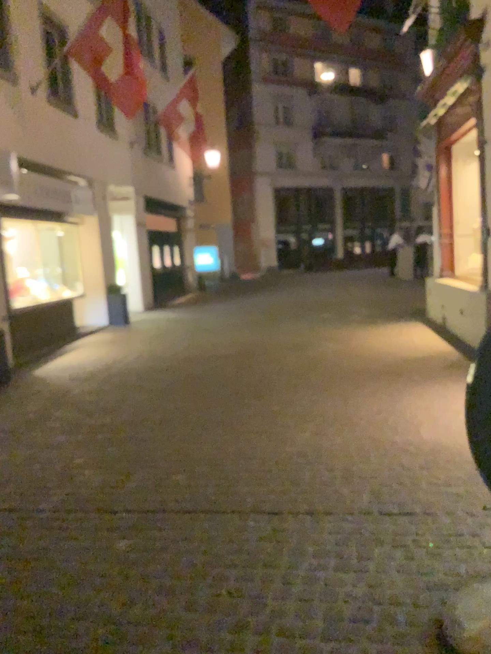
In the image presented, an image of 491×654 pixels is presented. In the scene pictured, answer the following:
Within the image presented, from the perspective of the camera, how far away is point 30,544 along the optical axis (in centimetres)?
310

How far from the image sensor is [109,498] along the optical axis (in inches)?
140

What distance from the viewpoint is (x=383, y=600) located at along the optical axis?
2266 millimetres

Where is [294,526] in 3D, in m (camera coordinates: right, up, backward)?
(0.26, -1.09, -2.93)

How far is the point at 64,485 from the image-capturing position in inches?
152

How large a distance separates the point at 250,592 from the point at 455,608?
2.75ft

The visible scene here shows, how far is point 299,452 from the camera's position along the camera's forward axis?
3953 mm

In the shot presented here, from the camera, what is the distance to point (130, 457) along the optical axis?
4238 mm

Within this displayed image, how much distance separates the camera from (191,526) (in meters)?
3.07

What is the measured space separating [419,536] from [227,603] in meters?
0.98

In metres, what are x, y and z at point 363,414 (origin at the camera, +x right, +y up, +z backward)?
(0.97, -0.77, -4.55)

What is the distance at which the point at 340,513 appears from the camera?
119 inches

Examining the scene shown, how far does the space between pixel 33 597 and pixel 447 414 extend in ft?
10.1

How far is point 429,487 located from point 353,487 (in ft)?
1.42

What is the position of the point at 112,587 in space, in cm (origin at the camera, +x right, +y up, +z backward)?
(-62, -126, -260)

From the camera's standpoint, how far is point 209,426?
4754 mm
